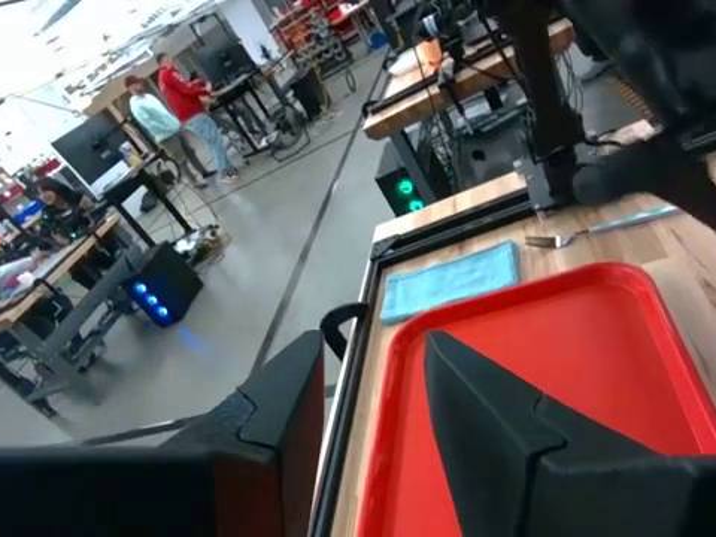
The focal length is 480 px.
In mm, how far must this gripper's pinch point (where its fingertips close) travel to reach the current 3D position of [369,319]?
730

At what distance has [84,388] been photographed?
3.322 meters

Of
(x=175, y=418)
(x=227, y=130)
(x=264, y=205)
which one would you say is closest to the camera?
(x=175, y=418)

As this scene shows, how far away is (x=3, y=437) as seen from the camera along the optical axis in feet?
11.754

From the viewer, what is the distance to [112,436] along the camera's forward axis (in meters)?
2.803

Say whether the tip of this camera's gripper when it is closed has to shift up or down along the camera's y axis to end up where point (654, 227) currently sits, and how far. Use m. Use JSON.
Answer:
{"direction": "up", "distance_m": 0.076}

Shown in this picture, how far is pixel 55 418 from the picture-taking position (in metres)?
3.398

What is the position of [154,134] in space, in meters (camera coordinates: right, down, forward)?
(-2.124, -1.391, 4.938)

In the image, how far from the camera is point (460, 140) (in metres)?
2.434

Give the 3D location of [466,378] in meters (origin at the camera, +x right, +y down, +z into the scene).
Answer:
(0.019, 0.019, 0.085)

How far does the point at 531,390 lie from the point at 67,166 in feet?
15.159

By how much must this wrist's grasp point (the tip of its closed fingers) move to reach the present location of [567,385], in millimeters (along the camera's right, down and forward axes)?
(232, 113, 446)

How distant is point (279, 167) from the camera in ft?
18.026

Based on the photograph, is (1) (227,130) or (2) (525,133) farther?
(1) (227,130)

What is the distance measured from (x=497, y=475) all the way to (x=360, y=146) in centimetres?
467.5

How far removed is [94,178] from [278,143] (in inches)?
98.20

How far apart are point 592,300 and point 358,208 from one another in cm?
292.9

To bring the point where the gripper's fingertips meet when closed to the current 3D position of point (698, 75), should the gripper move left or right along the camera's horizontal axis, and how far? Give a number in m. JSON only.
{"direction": "right", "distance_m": 0.204}

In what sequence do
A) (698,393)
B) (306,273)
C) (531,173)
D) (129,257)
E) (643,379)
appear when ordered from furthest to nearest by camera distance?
1. (129,257)
2. (306,273)
3. (531,173)
4. (643,379)
5. (698,393)

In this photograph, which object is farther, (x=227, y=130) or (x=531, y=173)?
(x=227, y=130)

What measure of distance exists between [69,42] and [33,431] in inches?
162.91

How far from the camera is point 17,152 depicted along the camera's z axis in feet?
15.642

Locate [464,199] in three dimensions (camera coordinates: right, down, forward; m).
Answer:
(0.215, -0.141, 0.993)

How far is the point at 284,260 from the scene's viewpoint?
350.6 cm

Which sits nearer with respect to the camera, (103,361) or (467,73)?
(467,73)

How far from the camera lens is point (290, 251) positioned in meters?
3.559

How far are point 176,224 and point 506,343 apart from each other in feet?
15.722
